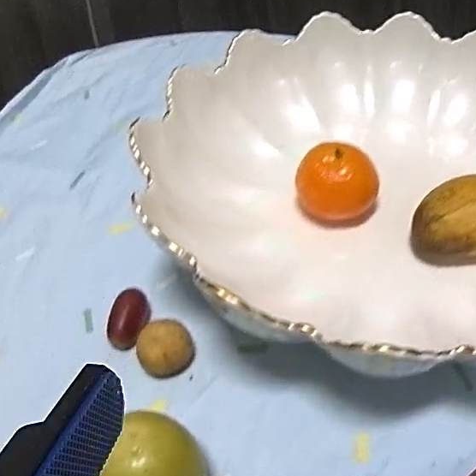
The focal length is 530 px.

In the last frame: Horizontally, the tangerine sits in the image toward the right.
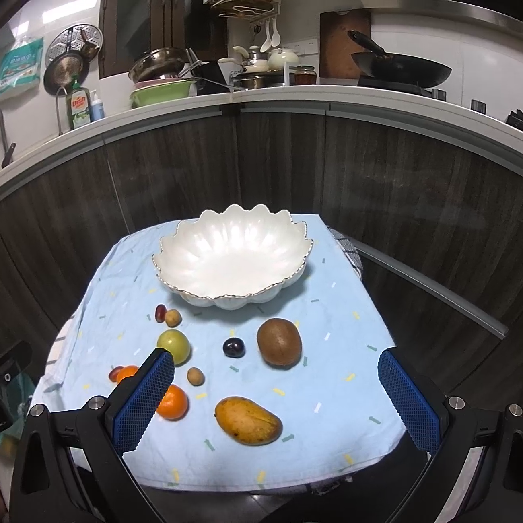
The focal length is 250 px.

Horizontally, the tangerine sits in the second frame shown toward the left.
